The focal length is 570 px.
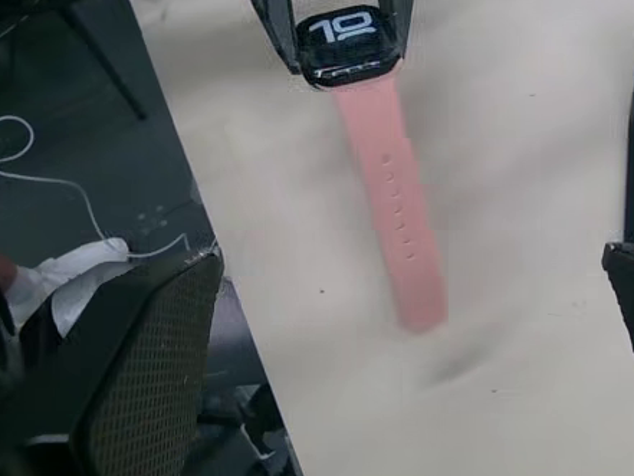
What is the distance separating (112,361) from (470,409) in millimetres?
205

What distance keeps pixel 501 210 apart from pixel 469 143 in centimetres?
4.5

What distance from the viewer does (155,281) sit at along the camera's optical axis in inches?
3.10

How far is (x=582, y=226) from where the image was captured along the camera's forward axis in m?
0.264

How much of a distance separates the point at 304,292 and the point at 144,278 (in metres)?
0.205

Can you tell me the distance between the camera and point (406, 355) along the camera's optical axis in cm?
25.6

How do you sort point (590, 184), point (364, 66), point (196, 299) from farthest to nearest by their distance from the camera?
point (590, 184)
point (364, 66)
point (196, 299)

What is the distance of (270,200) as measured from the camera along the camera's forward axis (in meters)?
0.316

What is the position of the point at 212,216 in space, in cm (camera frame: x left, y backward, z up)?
(5.8, -32.0, 1.2)

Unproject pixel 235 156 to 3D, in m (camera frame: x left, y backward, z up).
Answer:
(0.048, -0.339, 0.049)

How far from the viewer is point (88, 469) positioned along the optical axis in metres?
0.060

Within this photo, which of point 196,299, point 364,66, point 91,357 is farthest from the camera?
point 364,66

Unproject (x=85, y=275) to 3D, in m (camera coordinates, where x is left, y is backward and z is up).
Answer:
(0.176, -0.445, -0.028)

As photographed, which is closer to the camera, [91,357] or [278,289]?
[91,357]

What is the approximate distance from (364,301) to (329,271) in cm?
2.4

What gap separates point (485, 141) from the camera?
29.7 centimetres

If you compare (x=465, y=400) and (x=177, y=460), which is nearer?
(x=177, y=460)

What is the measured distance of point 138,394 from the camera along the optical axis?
2.73 inches

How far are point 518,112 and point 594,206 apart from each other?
69 millimetres

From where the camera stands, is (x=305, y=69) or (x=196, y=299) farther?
(x=305, y=69)

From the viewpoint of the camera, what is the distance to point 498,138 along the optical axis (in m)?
0.296

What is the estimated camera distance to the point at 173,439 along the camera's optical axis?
0.080m

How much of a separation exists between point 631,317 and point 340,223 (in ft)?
0.686
